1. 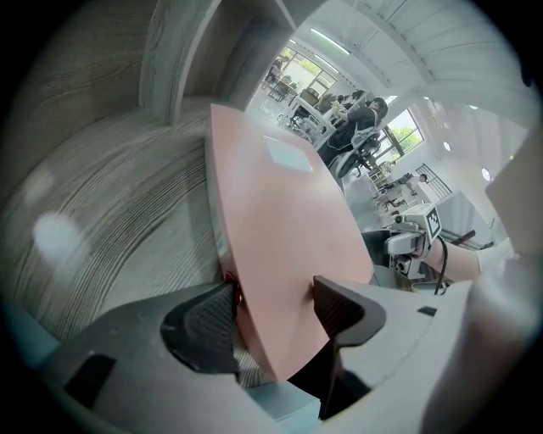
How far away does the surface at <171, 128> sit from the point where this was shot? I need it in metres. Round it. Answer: approx. 0.16 meters
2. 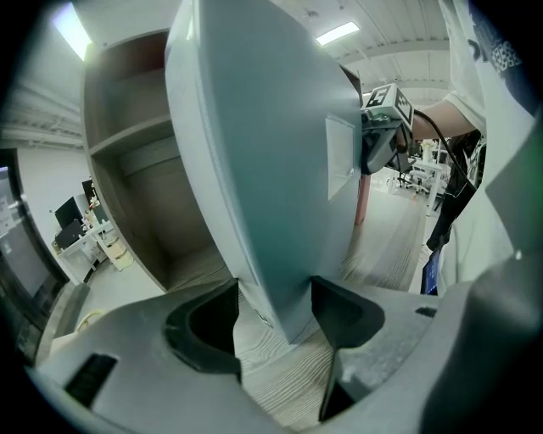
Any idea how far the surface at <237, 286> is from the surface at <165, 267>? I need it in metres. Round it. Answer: approx. 0.36 meters
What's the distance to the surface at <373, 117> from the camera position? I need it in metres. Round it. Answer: approx. 0.16 meters
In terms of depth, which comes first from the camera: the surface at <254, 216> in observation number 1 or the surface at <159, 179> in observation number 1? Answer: the surface at <254, 216> in observation number 1
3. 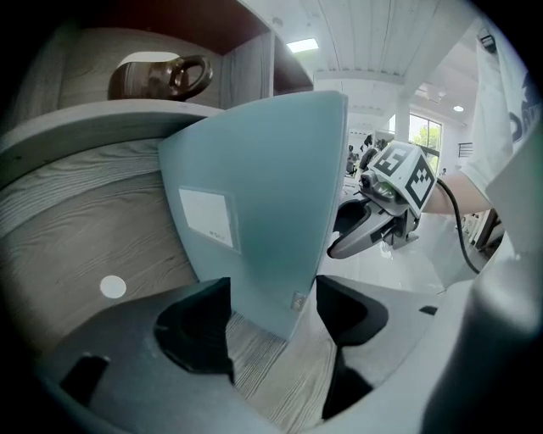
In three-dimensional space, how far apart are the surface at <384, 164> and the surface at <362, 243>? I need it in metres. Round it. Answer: approx. 0.12 meters
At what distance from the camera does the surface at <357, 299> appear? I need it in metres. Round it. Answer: approx. 0.04 meters
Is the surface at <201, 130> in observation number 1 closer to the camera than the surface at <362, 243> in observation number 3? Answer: no
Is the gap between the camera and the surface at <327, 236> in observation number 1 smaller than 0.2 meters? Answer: yes
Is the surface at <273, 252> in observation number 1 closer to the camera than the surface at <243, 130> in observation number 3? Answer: no
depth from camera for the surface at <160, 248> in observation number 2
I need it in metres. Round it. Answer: approx. 0.30 meters
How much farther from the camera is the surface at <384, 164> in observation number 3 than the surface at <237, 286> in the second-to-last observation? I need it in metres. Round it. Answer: 0.06 meters
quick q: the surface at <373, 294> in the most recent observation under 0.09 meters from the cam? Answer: yes
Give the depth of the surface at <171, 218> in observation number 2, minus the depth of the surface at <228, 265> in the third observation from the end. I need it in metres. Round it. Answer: 0.22 meters
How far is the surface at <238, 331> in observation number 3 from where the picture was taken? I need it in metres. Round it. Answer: approx. 0.19 meters
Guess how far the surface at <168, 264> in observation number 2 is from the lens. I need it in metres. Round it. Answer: approx. 0.31 meters
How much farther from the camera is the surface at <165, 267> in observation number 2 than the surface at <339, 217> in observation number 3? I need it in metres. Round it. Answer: 0.07 meters
